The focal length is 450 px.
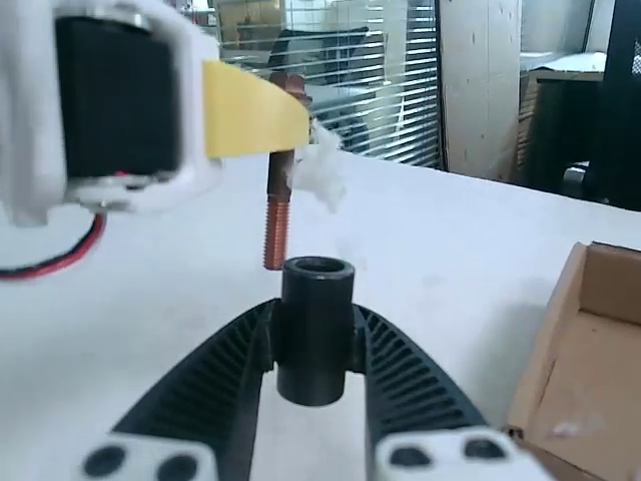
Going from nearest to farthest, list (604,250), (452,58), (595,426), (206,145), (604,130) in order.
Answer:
(206,145), (595,426), (604,250), (604,130), (452,58)

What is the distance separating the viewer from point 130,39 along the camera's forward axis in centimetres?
8.0

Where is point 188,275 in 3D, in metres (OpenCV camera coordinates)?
(-0.095, 0.023, 0.306)

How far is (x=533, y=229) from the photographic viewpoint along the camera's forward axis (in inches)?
13.90

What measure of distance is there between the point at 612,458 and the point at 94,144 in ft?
0.653

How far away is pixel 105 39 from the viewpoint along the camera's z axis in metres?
0.077

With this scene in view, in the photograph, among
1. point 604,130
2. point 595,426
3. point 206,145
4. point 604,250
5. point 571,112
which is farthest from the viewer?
point 571,112

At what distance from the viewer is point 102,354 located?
0.775 ft

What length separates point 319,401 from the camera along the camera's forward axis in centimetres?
12.2

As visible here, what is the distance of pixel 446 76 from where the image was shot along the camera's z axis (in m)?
0.924

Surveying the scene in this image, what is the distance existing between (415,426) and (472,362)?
0.153 meters

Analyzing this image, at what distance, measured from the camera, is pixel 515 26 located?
1137 mm

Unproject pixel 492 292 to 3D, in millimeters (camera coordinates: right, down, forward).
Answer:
(100, 31, 277)

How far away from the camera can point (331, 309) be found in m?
0.118

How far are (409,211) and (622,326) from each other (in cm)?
18.8

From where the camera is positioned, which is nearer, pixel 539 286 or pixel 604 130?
pixel 539 286

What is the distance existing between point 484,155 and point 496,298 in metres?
0.946

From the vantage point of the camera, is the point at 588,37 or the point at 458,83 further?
the point at 588,37

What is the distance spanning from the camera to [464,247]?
330mm

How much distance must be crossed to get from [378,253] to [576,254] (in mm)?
131

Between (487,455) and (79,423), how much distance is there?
18.6 centimetres

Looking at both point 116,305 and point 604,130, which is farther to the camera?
point 604,130

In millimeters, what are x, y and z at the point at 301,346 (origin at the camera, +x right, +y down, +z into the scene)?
(-7, 28, 119)
